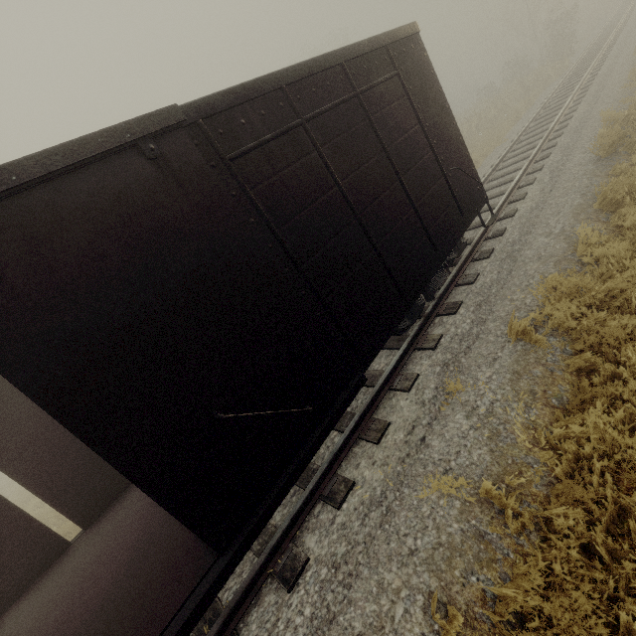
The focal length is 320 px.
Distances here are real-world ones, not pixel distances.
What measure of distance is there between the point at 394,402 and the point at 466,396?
112 cm

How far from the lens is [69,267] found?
2.50 metres

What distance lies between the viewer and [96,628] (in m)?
3.17

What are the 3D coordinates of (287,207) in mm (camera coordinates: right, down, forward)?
(-365, -1333, 3826)

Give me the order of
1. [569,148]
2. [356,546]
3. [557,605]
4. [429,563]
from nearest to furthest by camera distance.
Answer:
[557,605], [429,563], [356,546], [569,148]

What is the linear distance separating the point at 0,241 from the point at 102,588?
12.7 feet

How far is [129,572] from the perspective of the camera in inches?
141

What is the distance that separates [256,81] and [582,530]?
5.69 meters

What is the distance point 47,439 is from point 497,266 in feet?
28.9

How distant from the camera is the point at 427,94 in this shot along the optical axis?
19.5 feet

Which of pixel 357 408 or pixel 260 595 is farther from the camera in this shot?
pixel 357 408

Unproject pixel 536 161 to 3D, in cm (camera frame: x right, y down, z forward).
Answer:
(737, -529, 1075)

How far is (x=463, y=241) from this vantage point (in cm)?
737

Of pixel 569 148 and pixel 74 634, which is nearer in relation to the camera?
pixel 74 634

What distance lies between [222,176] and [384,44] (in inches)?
160

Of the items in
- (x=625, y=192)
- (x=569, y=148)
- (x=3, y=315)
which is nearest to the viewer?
(x=3, y=315)

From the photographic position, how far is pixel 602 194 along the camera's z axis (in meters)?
6.88

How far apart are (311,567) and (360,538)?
2.20 feet

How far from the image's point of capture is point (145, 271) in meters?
2.82

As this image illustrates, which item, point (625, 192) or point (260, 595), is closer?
point (260, 595)

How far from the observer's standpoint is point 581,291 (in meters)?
4.91

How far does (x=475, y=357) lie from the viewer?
526cm
